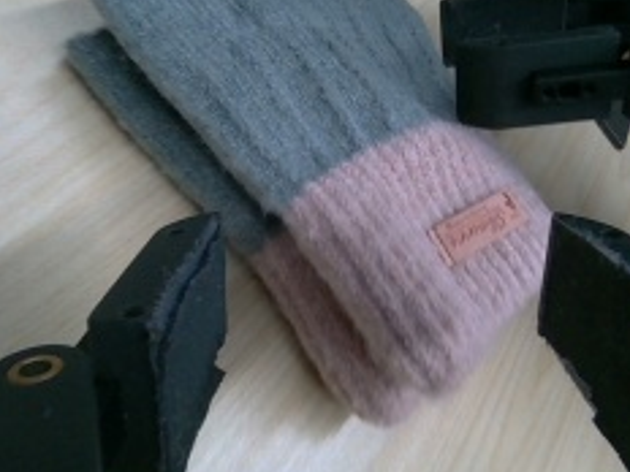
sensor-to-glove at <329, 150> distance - 148 mm
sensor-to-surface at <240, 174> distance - 137 mm
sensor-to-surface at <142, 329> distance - 69 mm
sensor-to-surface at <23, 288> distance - 117 mm
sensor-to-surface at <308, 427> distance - 142 mm
